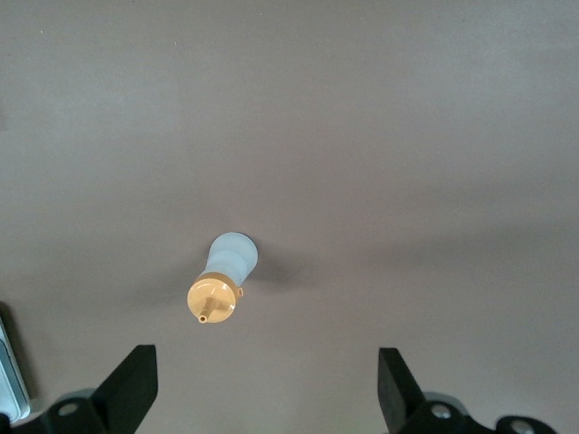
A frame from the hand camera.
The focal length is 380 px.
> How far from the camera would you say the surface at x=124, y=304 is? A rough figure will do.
59 cm.
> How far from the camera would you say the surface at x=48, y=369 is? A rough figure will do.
62 cm.
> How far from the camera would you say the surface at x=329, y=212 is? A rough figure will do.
55 cm.
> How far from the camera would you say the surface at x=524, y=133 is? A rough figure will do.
52 cm.
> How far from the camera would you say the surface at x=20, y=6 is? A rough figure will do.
49 cm.
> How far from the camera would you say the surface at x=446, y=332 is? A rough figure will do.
59 cm.
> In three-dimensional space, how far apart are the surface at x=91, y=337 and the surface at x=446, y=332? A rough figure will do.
56 cm.
